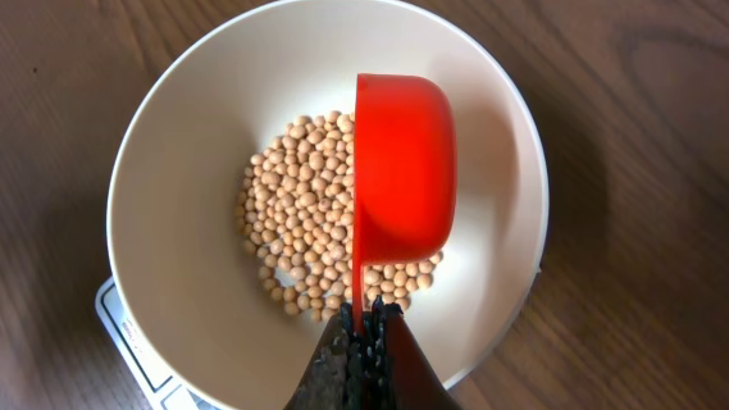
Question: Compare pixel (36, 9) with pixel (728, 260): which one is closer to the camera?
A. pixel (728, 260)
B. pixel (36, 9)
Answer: A.

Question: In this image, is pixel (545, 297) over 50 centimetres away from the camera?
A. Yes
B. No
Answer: B.

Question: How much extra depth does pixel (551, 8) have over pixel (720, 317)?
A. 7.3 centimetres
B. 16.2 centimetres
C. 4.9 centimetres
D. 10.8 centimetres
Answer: C.

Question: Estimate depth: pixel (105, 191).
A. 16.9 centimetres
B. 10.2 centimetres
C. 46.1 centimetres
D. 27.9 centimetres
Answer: D.

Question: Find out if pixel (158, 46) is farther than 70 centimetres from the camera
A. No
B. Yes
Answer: A.

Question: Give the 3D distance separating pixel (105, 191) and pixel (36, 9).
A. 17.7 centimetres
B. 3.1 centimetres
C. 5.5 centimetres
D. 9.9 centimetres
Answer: A.

